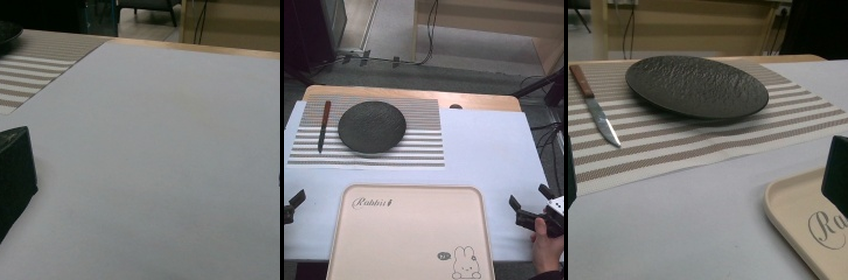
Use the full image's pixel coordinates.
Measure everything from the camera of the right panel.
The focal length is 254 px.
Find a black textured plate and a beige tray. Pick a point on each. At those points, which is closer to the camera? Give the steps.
Black textured plate: pixel (695, 84), depth ≈ 39.5 cm
Beige tray: pixel (798, 204), depth ≈ 22.5 cm
Depths: 22.5 < 39.5
Closer: beige tray
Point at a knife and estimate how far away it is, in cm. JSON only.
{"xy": [594, 104], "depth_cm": 31.9}
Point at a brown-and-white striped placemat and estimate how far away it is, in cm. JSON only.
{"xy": [687, 140], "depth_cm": 28.8}
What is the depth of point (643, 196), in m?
0.21
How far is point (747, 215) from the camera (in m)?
0.21
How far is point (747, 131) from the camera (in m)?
0.32
